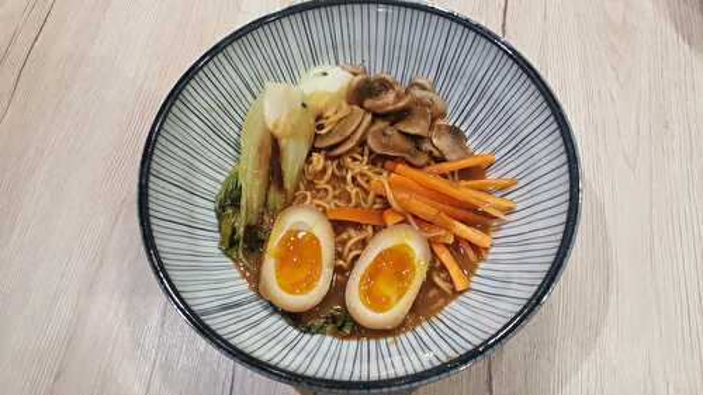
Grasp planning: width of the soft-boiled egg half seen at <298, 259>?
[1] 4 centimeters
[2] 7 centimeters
1
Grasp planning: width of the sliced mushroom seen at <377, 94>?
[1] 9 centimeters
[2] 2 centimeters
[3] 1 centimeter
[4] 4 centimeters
2
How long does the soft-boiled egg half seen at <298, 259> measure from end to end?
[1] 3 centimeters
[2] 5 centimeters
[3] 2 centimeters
2
